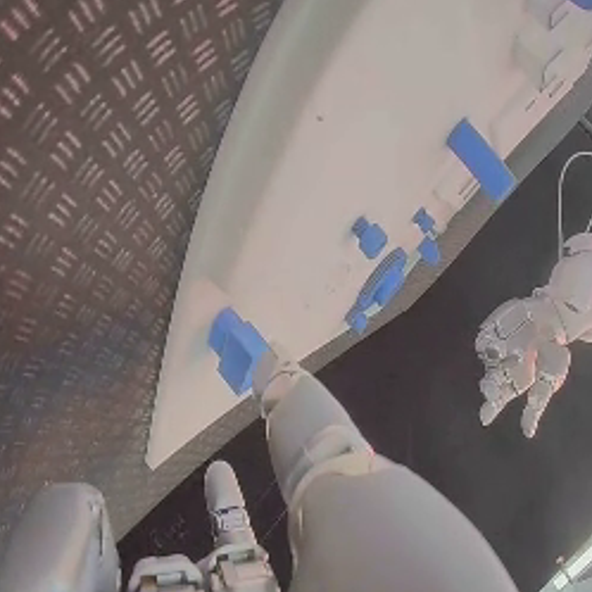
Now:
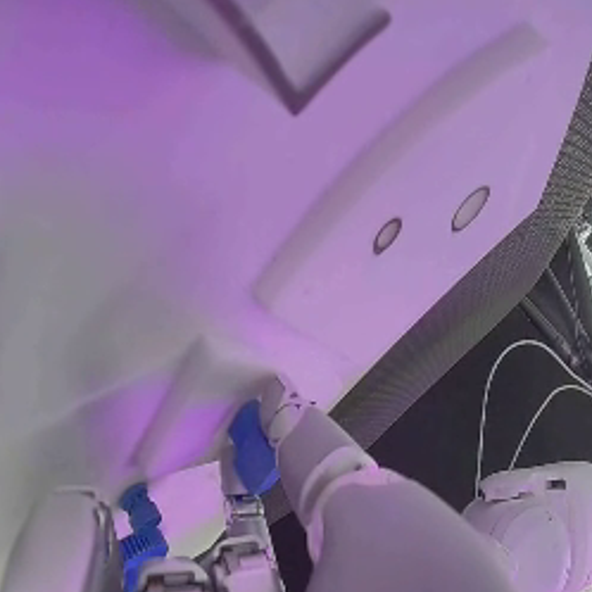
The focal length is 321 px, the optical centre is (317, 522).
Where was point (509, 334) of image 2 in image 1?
[573, 146]
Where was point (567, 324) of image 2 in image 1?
out of view
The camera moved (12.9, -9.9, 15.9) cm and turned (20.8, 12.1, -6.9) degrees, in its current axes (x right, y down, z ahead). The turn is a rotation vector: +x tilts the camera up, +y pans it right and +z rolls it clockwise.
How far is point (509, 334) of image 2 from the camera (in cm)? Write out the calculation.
Same point in image 1: (573, 146)
Lens distortion: too large to triangulate
Depth ≈ 57.1 cm
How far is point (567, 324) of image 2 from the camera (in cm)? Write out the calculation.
Same point in image 1: out of view, so can't triangulate
Depth ≈ 51.5 cm
